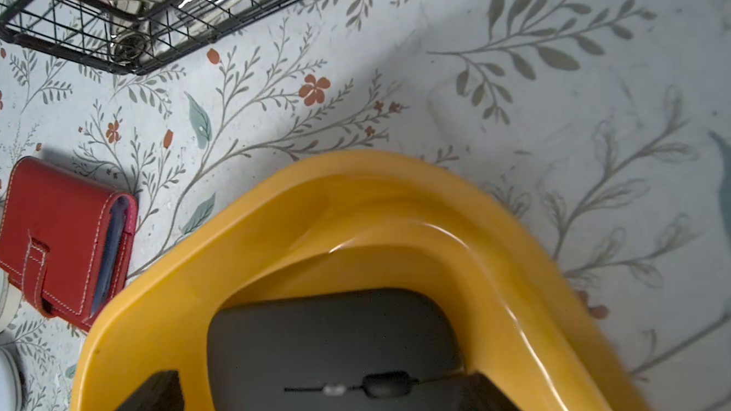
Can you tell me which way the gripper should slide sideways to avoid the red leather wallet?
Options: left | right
right
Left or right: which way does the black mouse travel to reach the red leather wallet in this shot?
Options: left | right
left
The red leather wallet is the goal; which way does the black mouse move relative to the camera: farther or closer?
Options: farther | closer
farther
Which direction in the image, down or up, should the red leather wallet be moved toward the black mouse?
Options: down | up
down
